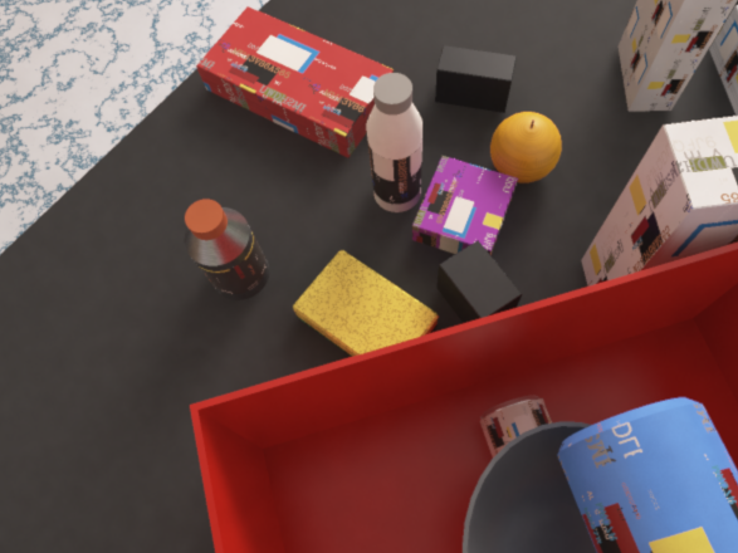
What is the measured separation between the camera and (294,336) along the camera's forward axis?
0.552 meters

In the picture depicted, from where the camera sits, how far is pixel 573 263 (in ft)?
1.845

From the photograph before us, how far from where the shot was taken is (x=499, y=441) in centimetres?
45.7

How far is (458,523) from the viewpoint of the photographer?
47.6 centimetres

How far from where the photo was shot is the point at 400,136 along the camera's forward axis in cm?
49.4

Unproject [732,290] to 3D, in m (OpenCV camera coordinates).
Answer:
(0.282, 0.011, 0.467)

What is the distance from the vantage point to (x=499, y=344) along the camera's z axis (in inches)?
16.62

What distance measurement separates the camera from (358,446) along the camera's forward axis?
0.505 meters

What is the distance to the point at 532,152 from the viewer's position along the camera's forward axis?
550 mm

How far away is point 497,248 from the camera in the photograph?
1.882 ft
